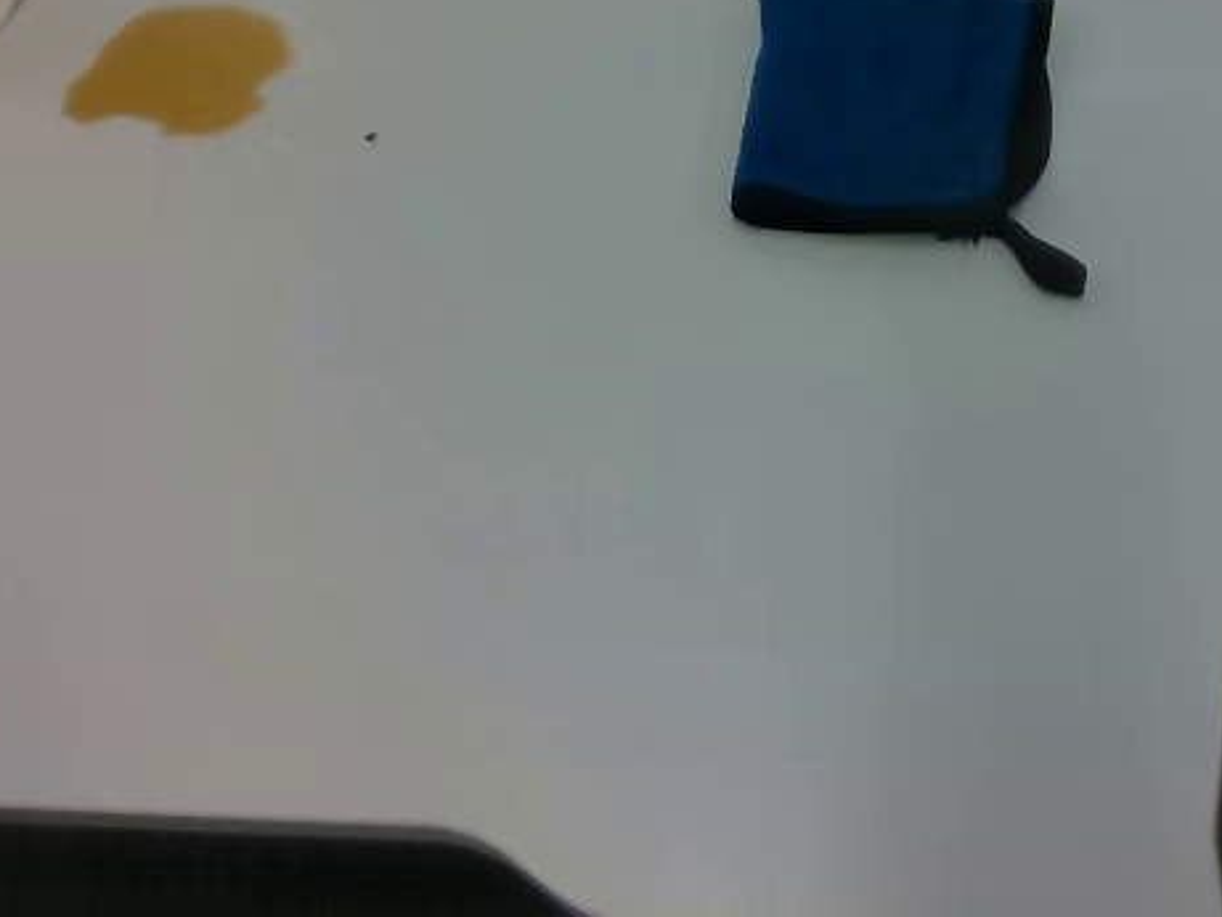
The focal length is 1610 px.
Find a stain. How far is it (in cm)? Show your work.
Pixel: (184, 70)
Endpoints: (88, 70), (282, 70)
Span in pixels = 282 - 88 = 194 px
True span: about 7.1 cm
Depth = focal length * true span / span in pixels = 1610 * 7.1 / 194 = 58.9 cm
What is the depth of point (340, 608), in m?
0.492
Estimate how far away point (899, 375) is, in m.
0.533
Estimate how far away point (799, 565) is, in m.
0.498
